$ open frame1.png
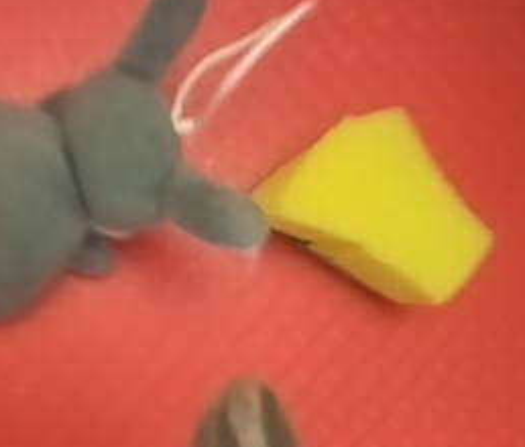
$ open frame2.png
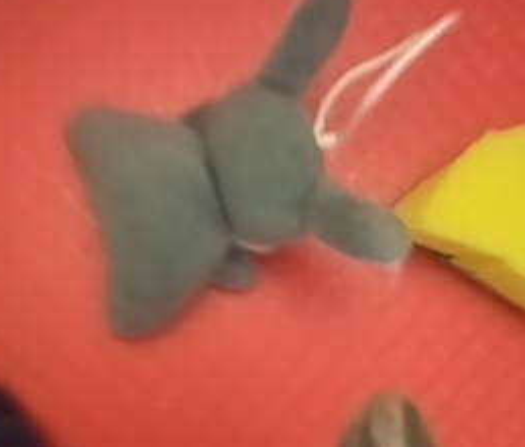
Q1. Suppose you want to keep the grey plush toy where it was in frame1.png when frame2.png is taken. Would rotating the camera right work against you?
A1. No.

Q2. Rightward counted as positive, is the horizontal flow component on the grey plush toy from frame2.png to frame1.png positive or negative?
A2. Negative.

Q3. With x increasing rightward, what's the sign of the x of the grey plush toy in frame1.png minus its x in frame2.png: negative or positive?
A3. Negative.

